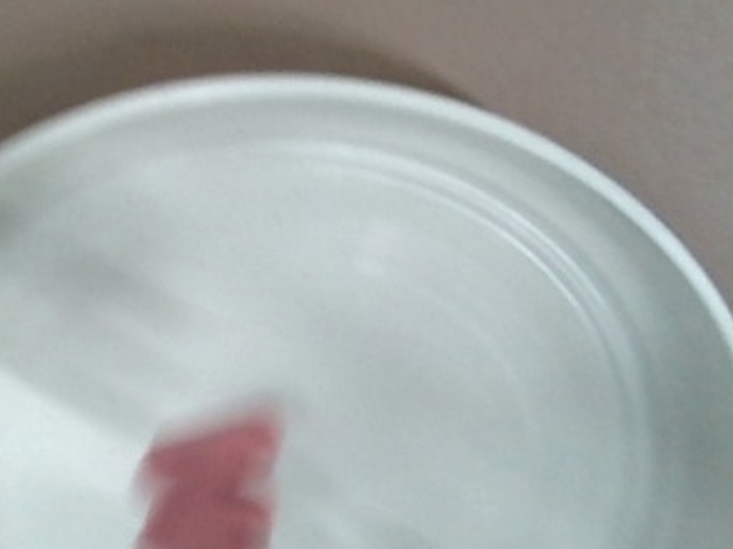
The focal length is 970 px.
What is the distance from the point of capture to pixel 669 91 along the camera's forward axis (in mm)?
192

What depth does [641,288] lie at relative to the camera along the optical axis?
0.19 metres

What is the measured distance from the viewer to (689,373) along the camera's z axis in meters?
0.20

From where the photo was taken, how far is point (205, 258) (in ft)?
0.63

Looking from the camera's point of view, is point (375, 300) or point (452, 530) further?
point (452, 530)

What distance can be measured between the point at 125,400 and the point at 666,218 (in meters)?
0.12

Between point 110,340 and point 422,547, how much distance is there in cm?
8.7

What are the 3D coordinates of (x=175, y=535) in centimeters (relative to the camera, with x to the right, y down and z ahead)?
(-4.4, 6.0, 21.7)

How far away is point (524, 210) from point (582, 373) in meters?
0.04

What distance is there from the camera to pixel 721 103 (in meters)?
0.19

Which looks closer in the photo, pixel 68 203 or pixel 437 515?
pixel 68 203

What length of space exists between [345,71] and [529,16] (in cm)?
3.5

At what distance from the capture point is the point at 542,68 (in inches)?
7.41

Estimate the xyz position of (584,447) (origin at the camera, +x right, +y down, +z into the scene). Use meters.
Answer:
(0.046, 0.037, 0.215)

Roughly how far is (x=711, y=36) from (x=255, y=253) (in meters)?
0.10

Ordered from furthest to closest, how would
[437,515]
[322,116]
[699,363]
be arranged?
[437,515], [699,363], [322,116]

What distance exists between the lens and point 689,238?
0.20 meters

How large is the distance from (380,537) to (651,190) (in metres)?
0.10

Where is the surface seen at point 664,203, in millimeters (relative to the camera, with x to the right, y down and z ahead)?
(59, -14, 201)

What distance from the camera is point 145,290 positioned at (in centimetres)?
19.3

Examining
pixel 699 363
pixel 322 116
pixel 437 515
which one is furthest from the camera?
pixel 437 515

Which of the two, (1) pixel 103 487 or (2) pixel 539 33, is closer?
(2) pixel 539 33

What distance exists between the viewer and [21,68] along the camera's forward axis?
0.18m
